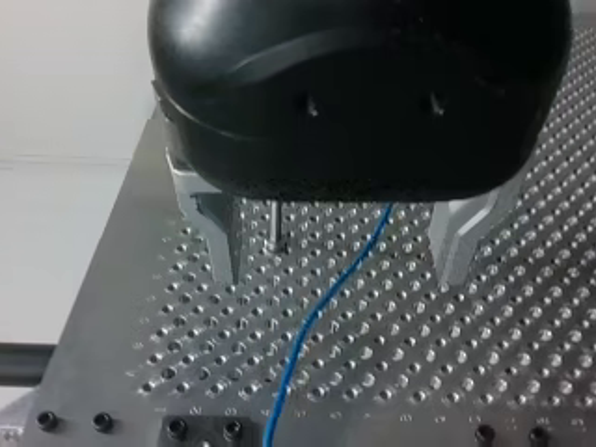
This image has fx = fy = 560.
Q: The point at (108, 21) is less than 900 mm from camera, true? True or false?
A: False
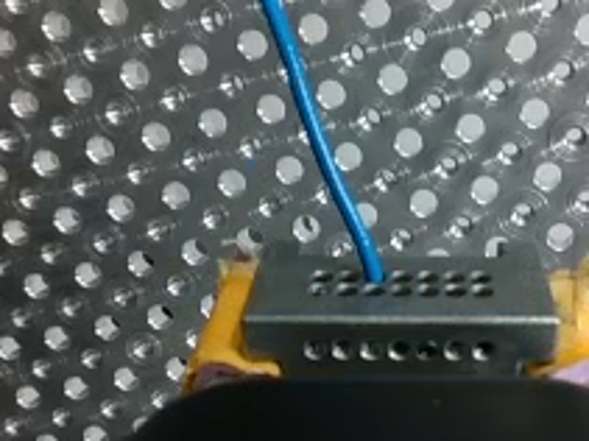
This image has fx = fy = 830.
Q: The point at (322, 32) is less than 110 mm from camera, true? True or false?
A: False
